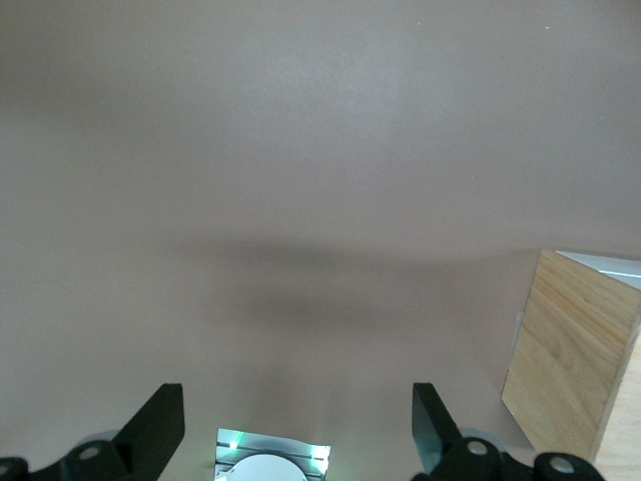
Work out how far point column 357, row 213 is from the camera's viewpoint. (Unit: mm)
568
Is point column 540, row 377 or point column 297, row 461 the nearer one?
point column 540, row 377
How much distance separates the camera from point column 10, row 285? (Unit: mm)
618
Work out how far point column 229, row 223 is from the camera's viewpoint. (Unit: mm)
579
